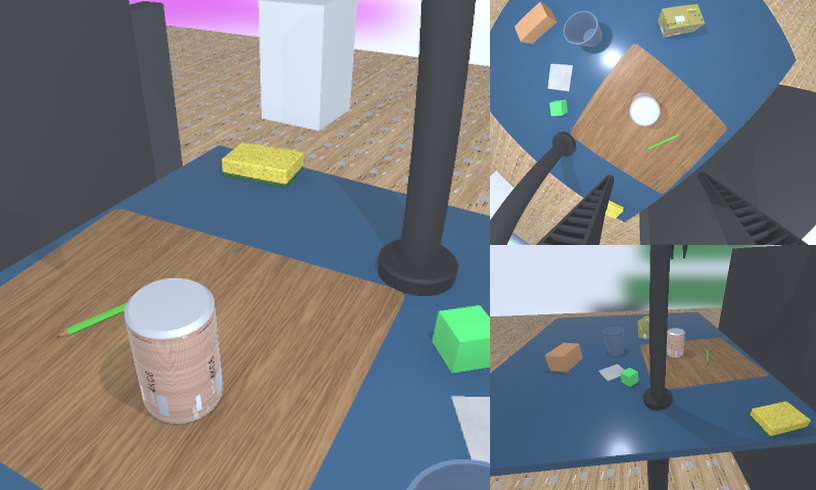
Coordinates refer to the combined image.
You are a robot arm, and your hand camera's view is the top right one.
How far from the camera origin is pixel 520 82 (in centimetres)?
40.1

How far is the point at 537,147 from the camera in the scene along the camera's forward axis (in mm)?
477

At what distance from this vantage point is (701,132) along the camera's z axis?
520 millimetres

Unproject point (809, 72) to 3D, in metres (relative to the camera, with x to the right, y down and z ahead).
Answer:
(2.470, -0.861, 1.453)

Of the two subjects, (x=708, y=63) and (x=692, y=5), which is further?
(x=708, y=63)

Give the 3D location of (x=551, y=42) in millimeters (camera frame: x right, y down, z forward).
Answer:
(-325, -270, 382)

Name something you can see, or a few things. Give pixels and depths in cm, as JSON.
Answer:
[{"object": "box", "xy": [680, 20], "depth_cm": 32.7}, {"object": "pencil", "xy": [662, 141], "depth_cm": 50.8}, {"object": "cup", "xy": [583, 29], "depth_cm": 36.6}, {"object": "tile", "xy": [560, 77], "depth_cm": 41.8}, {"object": "block", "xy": [558, 108], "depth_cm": 40.8}, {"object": "can", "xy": [644, 109], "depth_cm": 36.7}]

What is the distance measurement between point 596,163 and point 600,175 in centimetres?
5.5

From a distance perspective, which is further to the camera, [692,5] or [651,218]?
[651,218]

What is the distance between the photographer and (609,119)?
0.477 metres

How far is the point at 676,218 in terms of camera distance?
65.9 centimetres

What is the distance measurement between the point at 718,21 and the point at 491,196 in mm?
2905

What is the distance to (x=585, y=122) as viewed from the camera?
18.60 inches

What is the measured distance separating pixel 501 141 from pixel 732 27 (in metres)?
2.539

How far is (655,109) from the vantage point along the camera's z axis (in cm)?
37.0

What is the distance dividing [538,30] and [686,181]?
3.186ft

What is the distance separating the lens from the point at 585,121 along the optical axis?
0.471 m
